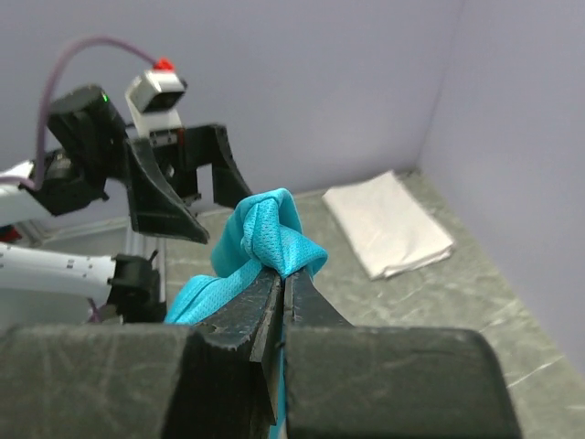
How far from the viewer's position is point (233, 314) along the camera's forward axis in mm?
85

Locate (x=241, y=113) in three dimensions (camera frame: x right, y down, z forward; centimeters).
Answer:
(-12.7, -22.7, 78.6)

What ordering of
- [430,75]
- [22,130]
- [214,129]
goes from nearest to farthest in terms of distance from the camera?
[214,129], [22,130], [430,75]

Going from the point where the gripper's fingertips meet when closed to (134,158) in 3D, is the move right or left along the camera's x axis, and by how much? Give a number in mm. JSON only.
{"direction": "left", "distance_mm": 155}

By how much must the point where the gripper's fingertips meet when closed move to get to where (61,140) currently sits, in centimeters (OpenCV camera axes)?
(-25.6, -10.3, 24.1)

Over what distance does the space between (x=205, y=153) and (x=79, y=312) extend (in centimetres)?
50.1

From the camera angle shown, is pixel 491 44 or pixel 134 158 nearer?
pixel 134 158

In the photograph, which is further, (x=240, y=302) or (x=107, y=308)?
(x=107, y=308)

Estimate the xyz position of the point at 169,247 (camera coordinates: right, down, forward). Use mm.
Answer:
(-305, 69, 841)

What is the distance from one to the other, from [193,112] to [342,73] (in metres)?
0.333

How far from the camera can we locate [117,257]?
62.4 centimetres

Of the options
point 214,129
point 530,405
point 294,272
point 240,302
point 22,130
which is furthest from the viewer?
point 22,130

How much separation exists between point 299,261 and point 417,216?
79.6 centimetres

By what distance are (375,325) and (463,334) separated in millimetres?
706

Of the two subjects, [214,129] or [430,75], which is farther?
[430,75]

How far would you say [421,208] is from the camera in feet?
2.920

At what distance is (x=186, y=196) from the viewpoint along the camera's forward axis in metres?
0.447

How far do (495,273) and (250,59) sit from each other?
0.685 metres

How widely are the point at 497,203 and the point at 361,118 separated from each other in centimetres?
36.6

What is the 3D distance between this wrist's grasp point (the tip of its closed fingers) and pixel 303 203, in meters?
0.787

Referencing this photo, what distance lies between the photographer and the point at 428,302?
0.732 m

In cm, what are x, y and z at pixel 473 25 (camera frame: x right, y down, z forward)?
(36.0, -39.8, 73.5)

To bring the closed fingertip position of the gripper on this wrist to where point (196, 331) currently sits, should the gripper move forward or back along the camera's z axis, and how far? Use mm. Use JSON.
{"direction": "back", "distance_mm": 113}

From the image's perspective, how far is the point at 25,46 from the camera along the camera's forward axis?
0.594 meters

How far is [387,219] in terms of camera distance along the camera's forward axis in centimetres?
85.7

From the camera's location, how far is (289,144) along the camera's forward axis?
2.880 feet

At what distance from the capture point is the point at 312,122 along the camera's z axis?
851 mm
